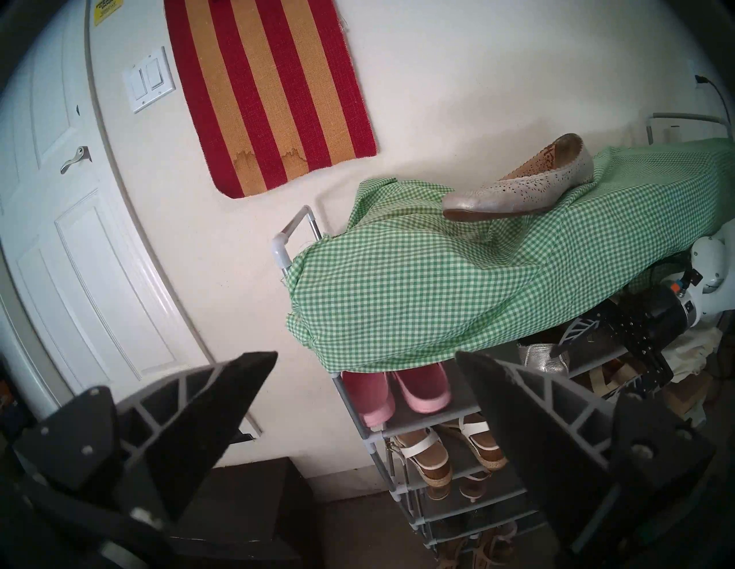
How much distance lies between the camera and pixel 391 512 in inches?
35.88

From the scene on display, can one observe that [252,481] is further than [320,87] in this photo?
Yes

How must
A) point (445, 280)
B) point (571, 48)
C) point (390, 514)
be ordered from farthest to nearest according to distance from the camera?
point (390, 514) → point (571, 48) → point (445, 280)

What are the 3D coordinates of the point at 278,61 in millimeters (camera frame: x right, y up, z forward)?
(-170, 436, 489)

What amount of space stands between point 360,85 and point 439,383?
0.58m

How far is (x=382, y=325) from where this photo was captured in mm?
297

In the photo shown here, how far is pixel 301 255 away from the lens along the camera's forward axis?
1.018 ft

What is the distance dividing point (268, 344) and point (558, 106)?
89.7cm

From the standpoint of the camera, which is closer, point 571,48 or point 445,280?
point 445,280

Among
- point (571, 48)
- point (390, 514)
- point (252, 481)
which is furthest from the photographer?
point (390, 514)

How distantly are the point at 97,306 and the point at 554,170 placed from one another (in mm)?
1148

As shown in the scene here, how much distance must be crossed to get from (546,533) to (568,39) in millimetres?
1339

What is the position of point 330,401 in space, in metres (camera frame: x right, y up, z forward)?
(-0.102, -0.342, 0.790)

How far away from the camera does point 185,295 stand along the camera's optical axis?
660mm

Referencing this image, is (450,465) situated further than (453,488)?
No

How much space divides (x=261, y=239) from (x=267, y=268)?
69 mm

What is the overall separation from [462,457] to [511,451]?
54.4 centimetres

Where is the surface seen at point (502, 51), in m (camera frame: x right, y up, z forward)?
(0.287, 0.483, 0.494)

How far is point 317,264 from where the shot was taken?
0.31m

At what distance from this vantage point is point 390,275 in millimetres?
288

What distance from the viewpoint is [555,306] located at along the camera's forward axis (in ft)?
0.94

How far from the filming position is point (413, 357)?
1.057ft

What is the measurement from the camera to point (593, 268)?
0.28 m
